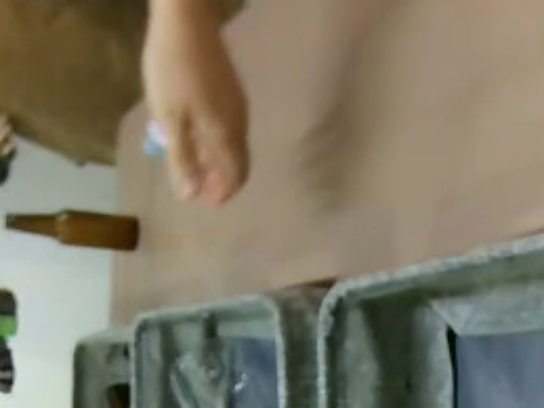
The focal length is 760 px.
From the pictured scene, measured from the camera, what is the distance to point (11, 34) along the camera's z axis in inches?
50.02

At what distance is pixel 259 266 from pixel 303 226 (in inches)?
3.51

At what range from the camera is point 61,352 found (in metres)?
1.491

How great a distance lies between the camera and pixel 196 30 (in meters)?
0.568

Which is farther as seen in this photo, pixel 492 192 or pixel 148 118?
pixel 148 118

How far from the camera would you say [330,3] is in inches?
27.41

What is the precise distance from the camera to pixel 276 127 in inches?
30.11

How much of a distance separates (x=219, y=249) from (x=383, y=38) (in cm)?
32.9

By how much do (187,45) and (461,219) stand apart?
0.775 feet

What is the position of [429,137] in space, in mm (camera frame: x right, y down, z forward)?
(114, -49, 548)

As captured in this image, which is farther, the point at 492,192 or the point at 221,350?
the point at 221,350

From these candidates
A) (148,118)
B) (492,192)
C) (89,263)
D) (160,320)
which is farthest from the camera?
(89,263)

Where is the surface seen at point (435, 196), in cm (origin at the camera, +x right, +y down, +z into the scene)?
(11.5, -0.7, 53.1)

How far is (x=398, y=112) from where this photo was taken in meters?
0.585

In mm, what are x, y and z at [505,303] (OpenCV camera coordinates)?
(138, 56, 437)

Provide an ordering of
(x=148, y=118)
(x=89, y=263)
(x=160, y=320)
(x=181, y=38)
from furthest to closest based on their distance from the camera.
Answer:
(x=89, y=263) > (x=148, y=118) > (x=160, y=320) > (x=181, y=38)

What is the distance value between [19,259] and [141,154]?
506 mm

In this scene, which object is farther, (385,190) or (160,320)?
(160,320)

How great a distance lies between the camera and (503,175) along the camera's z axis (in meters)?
0.474

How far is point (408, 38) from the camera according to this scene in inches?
22.95

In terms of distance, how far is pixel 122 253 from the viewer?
1160 mm

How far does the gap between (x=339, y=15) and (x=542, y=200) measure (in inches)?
12.02

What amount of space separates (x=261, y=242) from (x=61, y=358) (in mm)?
878
